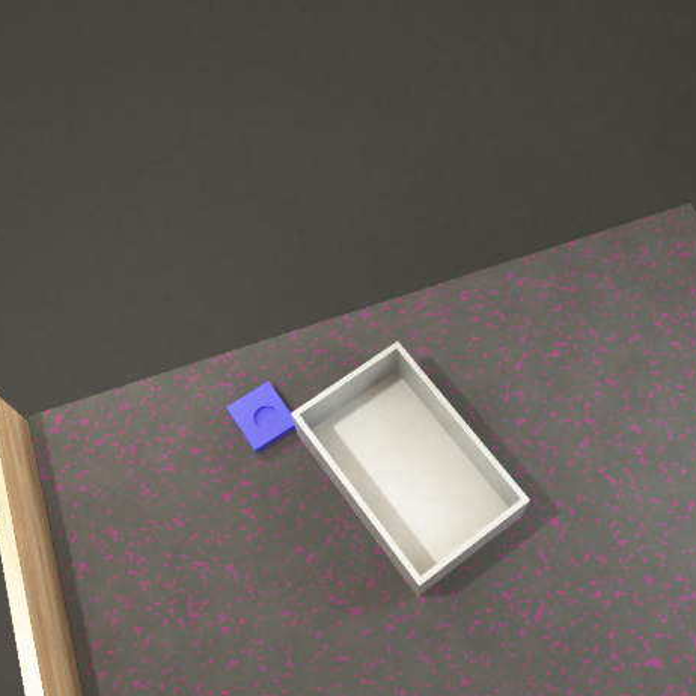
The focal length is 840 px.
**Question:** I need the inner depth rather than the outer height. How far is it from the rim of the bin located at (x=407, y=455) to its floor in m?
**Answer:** 0.08 m.

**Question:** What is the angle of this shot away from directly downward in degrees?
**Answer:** 25°.

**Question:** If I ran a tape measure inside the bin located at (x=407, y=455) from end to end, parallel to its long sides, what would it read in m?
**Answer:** 0.27 m.

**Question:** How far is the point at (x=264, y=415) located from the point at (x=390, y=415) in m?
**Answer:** 0.19 m.

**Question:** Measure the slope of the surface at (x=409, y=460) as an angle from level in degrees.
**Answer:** 0°.

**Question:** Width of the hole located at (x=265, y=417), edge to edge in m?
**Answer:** 0.04 m.

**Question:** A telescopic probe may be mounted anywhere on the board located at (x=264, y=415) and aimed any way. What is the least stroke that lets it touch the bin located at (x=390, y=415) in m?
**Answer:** 0.01 m.

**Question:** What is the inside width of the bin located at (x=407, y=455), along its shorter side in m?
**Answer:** 0.17 m.

